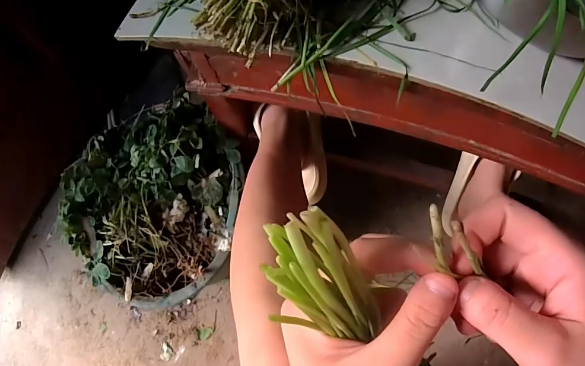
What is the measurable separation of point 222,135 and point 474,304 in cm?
54.1

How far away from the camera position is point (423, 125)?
1.339 feet

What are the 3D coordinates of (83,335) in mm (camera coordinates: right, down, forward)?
(-632, 384, 869)

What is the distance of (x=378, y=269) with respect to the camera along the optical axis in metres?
0.137

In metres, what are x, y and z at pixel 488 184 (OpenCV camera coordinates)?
(0.284, -0.007, 0.483)

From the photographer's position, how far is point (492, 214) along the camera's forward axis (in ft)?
0.421

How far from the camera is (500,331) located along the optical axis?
110 mm

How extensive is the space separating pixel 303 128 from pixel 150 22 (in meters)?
0.295

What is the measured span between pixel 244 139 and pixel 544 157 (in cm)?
45.3

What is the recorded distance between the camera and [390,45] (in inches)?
11.77

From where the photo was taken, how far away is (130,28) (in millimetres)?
354

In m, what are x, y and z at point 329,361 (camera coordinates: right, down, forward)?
(0.013, 0.072, 0.135)

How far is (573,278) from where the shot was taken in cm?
10.5

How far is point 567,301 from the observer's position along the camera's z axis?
10.7 cm

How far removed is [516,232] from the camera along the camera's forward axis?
0.404ft
